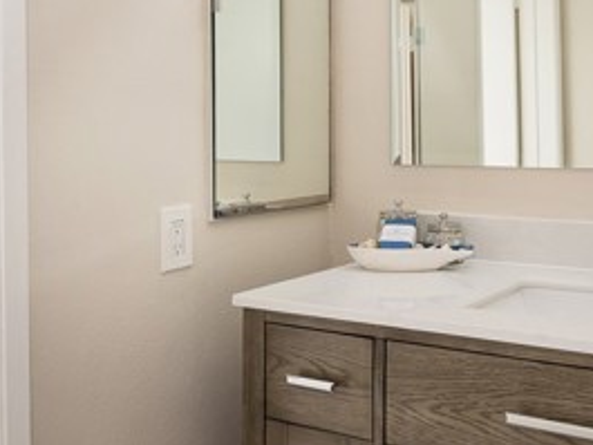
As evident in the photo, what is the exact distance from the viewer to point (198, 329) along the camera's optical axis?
1.82m

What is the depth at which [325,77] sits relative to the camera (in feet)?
6.94

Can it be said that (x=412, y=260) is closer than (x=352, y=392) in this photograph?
No

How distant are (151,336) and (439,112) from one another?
844mm

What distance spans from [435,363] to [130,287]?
627mm

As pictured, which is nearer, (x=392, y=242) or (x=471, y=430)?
(x=471, y=430)

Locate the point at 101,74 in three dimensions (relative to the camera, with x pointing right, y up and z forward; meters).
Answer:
(-0.35, 0.28, 1.58)

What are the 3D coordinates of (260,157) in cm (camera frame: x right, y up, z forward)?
(-7, 15, 192)

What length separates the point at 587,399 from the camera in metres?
1.21

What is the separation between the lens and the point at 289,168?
201cm

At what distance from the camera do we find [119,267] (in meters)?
1.64

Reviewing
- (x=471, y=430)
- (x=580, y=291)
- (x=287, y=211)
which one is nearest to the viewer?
(x=471, y=430)

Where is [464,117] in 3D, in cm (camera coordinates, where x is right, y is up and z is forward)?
(41, 26, 195)

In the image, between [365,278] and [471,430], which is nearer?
[471,430]

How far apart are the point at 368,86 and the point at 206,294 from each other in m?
0.67

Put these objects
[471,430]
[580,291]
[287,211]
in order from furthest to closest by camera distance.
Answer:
[287,211], [580,291], [471,430]

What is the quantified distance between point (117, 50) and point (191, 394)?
28.7 inches

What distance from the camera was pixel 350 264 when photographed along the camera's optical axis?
2013 millimetres

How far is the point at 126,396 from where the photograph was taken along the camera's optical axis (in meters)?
1.68

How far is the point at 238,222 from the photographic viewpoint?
1897 mm

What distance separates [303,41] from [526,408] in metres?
1.12

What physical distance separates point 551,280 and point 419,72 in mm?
632

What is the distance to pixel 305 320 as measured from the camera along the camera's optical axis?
153 centimetres
